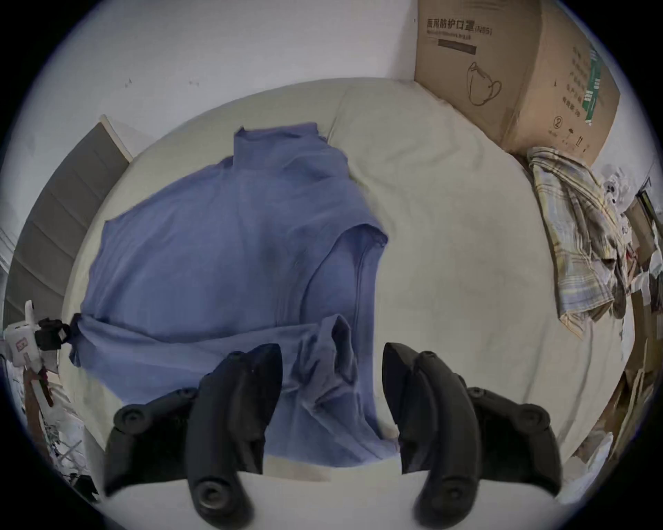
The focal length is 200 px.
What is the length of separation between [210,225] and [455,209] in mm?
306

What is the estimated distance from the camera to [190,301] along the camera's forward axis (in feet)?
0.58

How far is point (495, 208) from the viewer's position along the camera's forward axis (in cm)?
19.5

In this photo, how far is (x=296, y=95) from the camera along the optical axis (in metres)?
0.44

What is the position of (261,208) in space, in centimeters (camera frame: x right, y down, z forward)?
(-8.4, -6.9, 22.1)

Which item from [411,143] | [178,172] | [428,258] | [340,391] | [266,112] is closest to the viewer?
[340,391]

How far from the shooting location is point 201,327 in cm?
16.3

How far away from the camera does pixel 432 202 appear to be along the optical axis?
20.3 cm

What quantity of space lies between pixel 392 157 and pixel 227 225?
9.50 inches

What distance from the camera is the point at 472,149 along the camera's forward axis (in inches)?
10.14

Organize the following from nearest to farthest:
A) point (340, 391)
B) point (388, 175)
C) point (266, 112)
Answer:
point (340, 391) < point (388, 175) < point (266, 112)

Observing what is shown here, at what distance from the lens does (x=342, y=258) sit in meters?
0.18

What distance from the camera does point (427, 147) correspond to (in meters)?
0.26

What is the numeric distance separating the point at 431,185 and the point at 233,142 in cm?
38.3

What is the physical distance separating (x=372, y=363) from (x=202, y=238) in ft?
0.78

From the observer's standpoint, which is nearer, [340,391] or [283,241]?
[340,391]

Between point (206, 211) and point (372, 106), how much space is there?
413 millimetres

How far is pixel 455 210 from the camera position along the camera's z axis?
196 mm

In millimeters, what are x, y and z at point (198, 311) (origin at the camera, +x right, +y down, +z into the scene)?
(-139, 48, 171)

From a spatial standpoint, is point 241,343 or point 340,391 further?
point 241,343

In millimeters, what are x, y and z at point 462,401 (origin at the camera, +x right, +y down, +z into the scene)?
(54, 56, 56)

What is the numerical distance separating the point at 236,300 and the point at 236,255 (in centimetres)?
5.0

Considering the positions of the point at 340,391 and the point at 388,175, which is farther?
the point at 388,175
